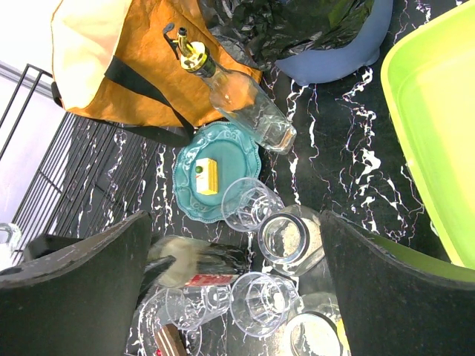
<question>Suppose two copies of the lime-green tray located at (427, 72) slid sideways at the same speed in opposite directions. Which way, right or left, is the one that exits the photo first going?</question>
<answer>right</answer>
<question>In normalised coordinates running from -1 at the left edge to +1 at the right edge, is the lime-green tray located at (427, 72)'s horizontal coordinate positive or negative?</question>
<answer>positive</answer>
